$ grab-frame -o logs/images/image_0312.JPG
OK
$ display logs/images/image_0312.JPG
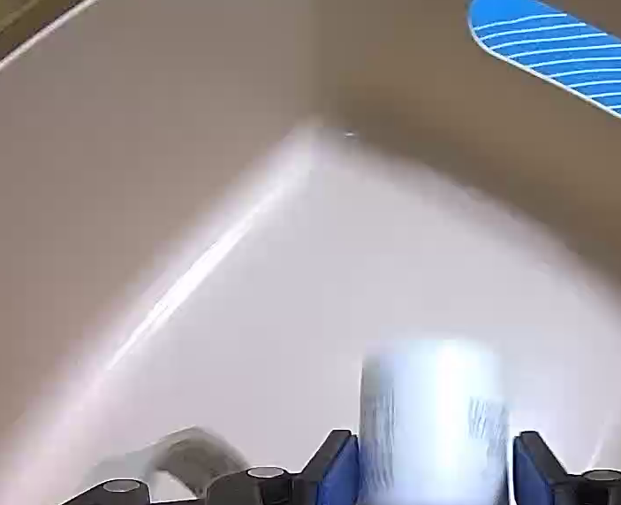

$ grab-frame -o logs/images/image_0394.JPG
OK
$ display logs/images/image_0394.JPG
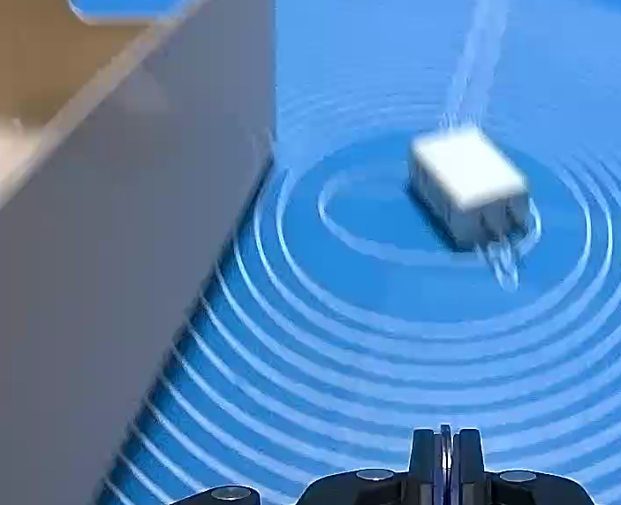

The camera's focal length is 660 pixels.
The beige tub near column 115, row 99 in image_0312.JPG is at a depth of 7.7 inches.
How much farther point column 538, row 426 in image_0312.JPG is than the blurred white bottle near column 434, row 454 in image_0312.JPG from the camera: 3.8 inches.
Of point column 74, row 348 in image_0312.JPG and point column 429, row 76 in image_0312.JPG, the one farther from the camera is point column 429, row 76 in image_0312.JPG.
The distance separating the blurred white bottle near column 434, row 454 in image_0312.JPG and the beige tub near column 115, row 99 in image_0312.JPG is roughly 5.6 inches.
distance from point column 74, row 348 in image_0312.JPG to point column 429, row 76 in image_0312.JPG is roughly 6.9 inches
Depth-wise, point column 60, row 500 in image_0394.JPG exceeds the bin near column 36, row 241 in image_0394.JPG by 1.3 inches.
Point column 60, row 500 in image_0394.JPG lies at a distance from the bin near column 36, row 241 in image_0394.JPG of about 3.2 inches.
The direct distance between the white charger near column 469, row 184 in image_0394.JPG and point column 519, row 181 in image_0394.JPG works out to 0.9 inches.
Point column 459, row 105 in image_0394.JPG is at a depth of 13.8 inches.
